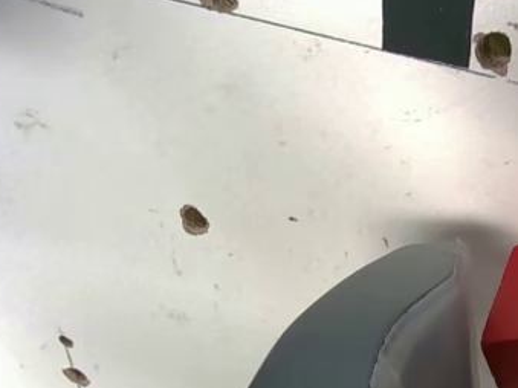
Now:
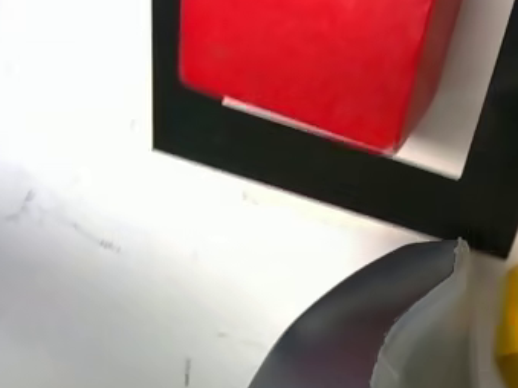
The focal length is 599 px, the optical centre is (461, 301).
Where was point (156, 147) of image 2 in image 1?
out of view
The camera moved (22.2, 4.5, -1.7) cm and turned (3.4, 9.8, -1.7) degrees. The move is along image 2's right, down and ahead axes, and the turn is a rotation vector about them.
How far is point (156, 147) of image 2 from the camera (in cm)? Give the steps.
In image 1: out of view, so can't triangulate
Estimated depth ≈ 15.4 cm
